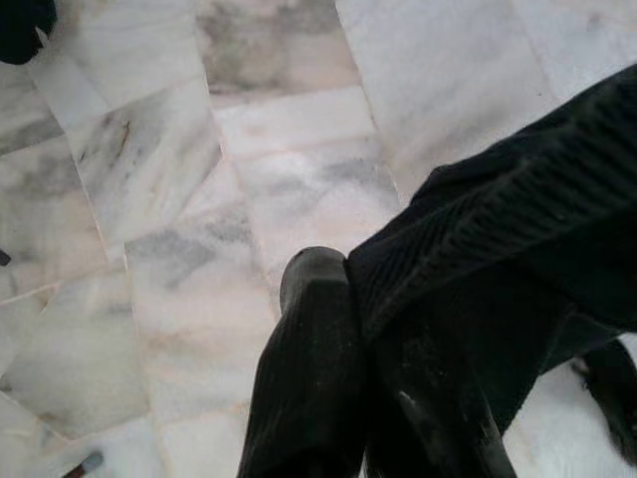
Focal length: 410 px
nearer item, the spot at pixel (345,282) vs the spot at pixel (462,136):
the spot at pixel (345,282)
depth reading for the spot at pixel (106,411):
29.3 inches
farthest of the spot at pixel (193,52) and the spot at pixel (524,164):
the spot at pixel (193,52)
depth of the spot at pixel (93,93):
34.1 inches
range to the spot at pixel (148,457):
27.8 inches
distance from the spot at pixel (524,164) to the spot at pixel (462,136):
28.1 inches
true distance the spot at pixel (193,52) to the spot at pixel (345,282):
36.3 inches
